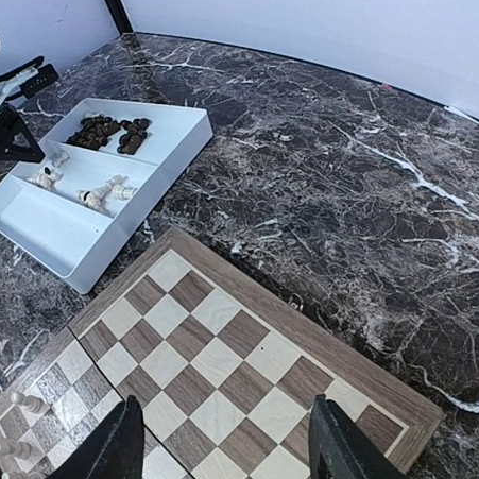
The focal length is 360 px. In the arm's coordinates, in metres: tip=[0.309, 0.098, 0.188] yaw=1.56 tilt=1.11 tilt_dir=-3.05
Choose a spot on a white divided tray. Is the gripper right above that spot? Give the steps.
White divided tray: at (75, 239)
Where the gripper would land: (275, 448)
Error right in the picture ≈ -0.220 m
Error up in the picture ≈ 0.227 m
Picture right, in the arm's axes = (cos(yaw), sin(yaw)) = (cos(1.56), sin(1.56)) = (0.011, 1.000)
Picture up, in the arm's axes = (-sin(yaw), cos(yaw)) = (-1.000, 0.011)
Move = error right × picture right + error up × picture up = -0.220 × (0.011, 1.000) + 0.227 × (-1.000, 0.011) = (-0.229, -0.218) m
Goal = tip + move = (0.309, 0.098) + (-0.229, -0.218) = (0.080, -0.120) m
Distance to move = √((-0.229)² + (-0.218)²) = 0.316 m
Lined up (within 0.02 m)? 0.316 ≥ 0.02, so no
